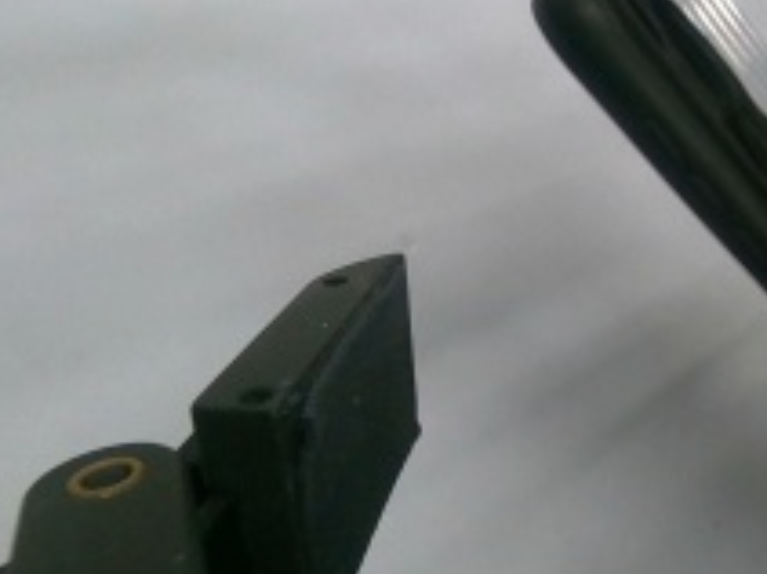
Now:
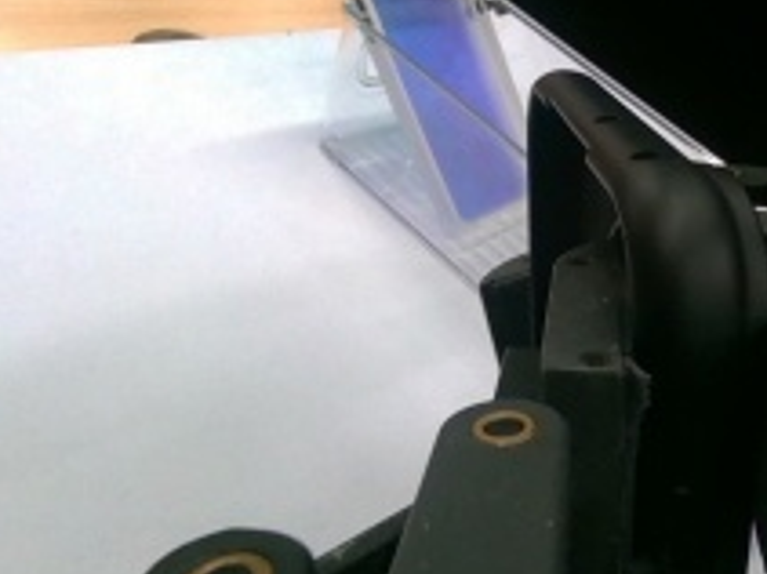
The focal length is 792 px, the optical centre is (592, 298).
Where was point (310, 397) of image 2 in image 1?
[506, 118]
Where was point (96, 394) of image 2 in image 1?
[331, 72]
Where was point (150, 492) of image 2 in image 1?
[385, 174]
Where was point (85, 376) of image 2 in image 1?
[320, 52]
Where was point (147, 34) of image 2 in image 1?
out of view
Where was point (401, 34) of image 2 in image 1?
out of view
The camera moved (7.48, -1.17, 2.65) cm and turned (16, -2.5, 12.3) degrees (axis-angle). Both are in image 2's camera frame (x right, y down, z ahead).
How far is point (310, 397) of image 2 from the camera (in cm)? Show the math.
In image 1: (506, 118)
Lens distortion: small
Without the rotation = (506, 118) rotated by (-16, 2.5, -12.3) degrees = (530, 359)
Shift in x = 530 - 310 = 220 px
Pixels from centre = 530 - 592 = -62 px
Depth = (focal length * move right - pixels from centre * move ahead) / shift = (792 * 7.48 - (-62) * 2.65) / 220 = (5924.16 - (-164.3)) / 220 = 6088.46 / 220 = 27.7 cm
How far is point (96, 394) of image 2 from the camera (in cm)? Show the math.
In image 1: (331, 72)
Lens distortion: small
Without the rotation = (331, 72) rotated by (-16, 2.5, -12.3) degrees = (359, 353)
Shift in x = 359 - 96 = 263 px
Pixels from centre = 359 - 592 = -233 px
Depth = (focal length * move right - pixels from centre * move ahead) / shift = (792 * 7.48 - (-233) * 2.65) / 263 = (5924.16 - (-617.45)) / 263 = 6541.61 / 263 = 24.9 cm
